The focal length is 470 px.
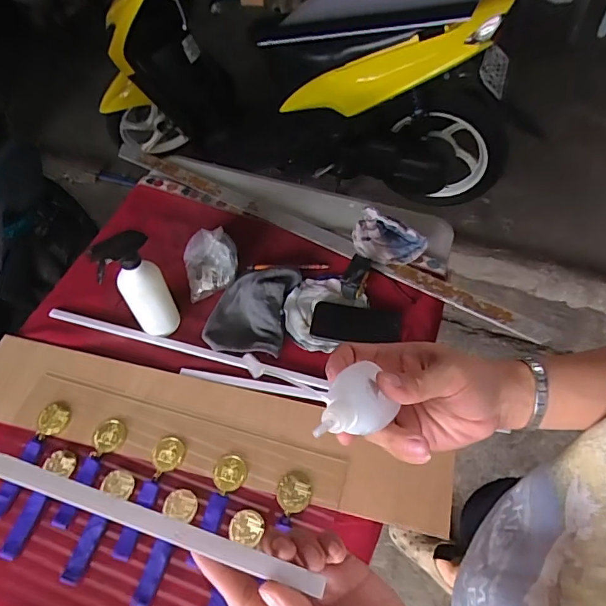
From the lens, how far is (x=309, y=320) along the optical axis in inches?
33.10

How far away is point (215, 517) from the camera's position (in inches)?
25.86

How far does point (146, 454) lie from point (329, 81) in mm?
1270

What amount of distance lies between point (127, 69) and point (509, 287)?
5.446 ft

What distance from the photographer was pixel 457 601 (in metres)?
0.512

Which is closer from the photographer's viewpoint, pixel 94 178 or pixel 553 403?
pixel 553 403

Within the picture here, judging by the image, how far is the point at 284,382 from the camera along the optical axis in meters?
0.780

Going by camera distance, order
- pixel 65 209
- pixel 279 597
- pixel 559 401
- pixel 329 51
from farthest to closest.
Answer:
pixel 65 209
pixel 329 51
pixel 559 401
pixel 279 597

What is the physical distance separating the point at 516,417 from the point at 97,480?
619mm

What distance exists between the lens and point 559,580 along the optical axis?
1.170 feet

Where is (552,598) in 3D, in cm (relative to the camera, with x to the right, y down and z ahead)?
(18.5, 21.8, 34.7)

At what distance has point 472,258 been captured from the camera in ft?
5.933

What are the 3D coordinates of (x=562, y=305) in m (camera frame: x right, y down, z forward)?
(0.947, 0.009, 1.710)

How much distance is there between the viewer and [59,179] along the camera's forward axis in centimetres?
216.5

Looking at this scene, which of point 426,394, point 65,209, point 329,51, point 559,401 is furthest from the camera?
point 65,209

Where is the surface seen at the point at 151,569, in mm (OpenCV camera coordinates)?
(-205, 361, 636)

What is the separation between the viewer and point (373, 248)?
91.0 cm

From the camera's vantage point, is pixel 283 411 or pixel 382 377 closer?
pixel 382 377

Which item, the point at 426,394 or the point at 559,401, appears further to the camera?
the point at 559,401

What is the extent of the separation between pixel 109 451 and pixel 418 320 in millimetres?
558

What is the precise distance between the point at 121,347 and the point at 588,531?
716mm

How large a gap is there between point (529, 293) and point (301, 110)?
1067mm

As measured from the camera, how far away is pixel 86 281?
865 millimetres
